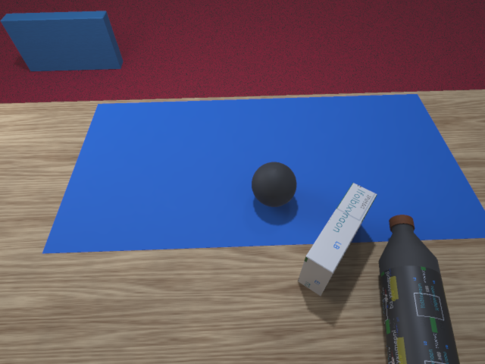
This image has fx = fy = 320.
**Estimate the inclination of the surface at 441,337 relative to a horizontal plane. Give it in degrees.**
14

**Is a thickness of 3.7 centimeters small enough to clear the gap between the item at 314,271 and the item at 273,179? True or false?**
true

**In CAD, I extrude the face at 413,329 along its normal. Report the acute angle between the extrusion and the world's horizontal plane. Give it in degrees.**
59

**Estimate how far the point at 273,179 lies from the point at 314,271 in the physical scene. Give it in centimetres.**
13.6

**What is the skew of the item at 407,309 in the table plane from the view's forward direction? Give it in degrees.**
10

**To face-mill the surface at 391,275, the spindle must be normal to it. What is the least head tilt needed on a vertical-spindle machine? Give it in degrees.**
59

